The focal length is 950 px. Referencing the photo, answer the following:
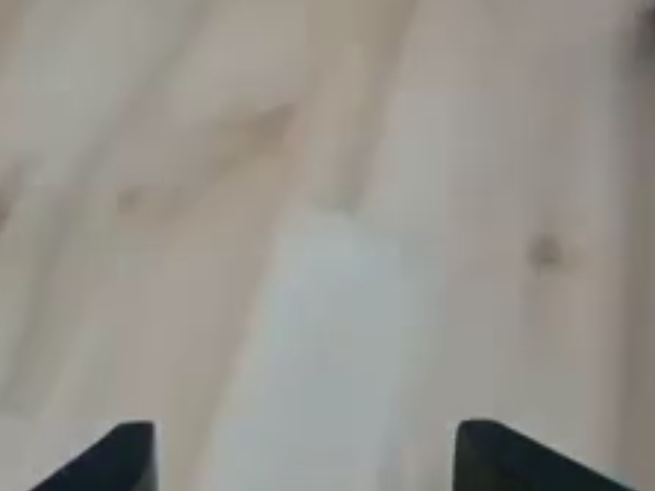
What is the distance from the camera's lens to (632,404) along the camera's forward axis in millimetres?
242

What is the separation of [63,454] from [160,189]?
89 millimetres

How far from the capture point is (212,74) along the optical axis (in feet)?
1.033

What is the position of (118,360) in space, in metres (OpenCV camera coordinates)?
(-0.054, 0.030, 0.241)

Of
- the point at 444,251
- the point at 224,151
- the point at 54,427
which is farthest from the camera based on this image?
the point at 224,151

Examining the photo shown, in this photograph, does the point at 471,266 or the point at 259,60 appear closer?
the point at 471,266

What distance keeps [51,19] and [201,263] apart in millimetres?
123

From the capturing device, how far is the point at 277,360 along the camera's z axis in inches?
9.62

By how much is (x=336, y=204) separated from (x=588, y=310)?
7.5cm

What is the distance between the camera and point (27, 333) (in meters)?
0.245

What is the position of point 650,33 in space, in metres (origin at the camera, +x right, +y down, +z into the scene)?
(0.107, -0.070, 0.336)

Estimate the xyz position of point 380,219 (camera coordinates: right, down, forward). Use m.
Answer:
(0.014, -0.007, 0.277)

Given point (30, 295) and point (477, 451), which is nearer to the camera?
point (477, 451)

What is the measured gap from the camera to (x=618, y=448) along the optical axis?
0.234 metres

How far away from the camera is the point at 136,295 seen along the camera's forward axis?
25.5cm

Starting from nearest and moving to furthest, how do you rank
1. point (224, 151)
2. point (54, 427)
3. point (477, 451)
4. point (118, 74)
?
point (477, 451) → point (54, 427) → point (224, 151) → point (118, 74)

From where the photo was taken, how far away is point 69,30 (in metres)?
0.327

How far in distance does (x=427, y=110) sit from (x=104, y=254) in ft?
0.368

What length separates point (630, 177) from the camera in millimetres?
293

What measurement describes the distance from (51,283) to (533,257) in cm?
13.3

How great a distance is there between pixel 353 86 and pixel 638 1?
11.0cm

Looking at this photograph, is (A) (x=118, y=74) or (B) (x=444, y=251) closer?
(B) (x=444, y=251)

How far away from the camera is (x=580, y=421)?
0.781ft
